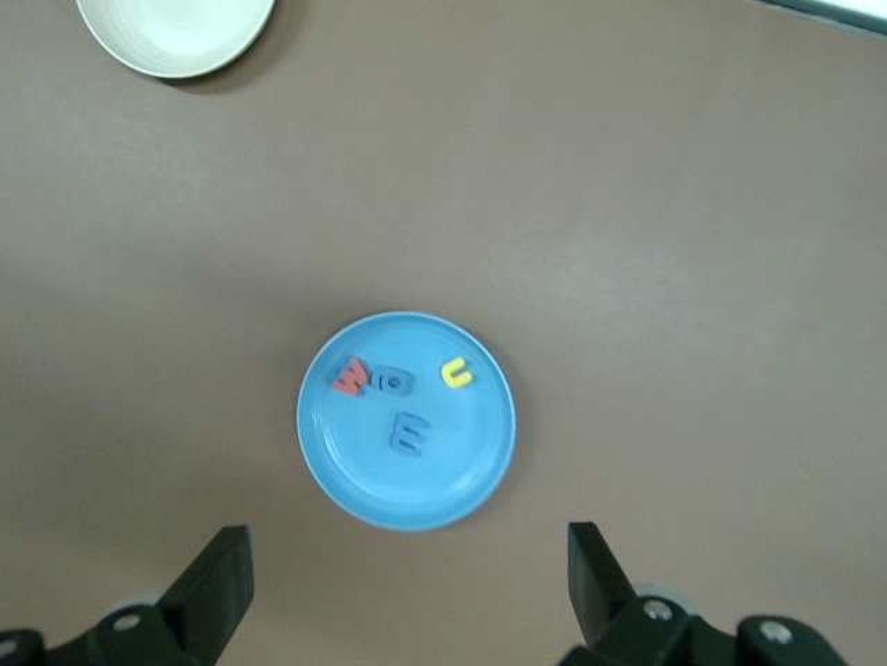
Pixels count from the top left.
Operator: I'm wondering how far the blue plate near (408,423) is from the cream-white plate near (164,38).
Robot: ~0.429 m
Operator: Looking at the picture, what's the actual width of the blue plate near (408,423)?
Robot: ~0.197 m
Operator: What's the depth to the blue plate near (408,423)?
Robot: ~0.495 m
